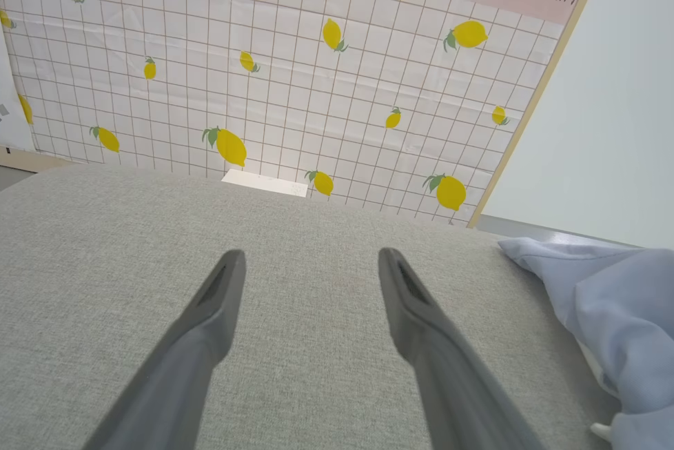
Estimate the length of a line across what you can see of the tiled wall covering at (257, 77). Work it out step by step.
Physical size ~ 124.8 cm
Opposite edges: (5, 35), (518, 122)
Apparent size = sqrt((518 - 5)**2 + (122 - 35)**2) = 520 px
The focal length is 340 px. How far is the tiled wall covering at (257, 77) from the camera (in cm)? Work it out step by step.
Depth = focal length * physical size / apparent size = 340 * 124.8 / 520 = 81.6 cm
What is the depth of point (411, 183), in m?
0.885
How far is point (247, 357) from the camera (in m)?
0.200
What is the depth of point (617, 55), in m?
0.809
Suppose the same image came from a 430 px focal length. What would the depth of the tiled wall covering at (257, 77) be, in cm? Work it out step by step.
Depth = focal length * physical size / apparent size = 430 * 124.8 / 520 = 103.2 cm
